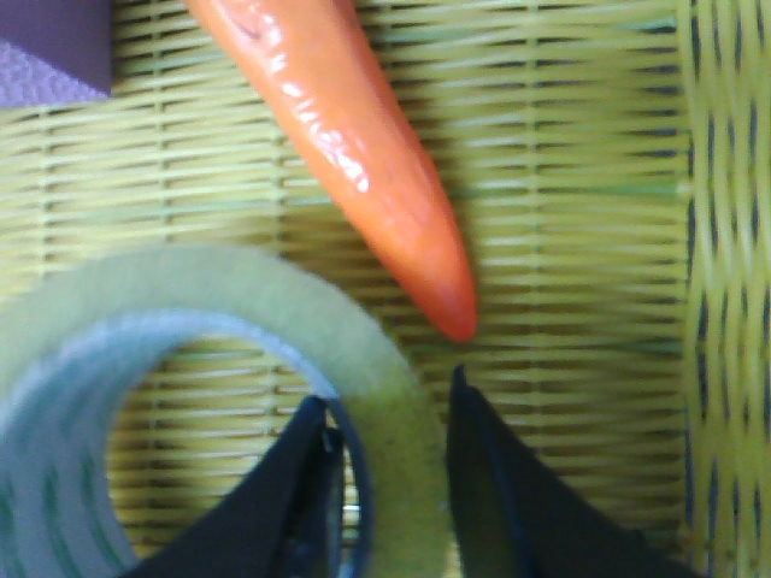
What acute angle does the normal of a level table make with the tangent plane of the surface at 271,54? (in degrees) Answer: About 69°.
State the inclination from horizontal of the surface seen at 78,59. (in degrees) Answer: About 89°.
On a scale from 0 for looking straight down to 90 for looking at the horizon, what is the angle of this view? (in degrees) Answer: About 8°.
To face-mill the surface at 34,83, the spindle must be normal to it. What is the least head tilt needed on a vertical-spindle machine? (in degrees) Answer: About 89°.
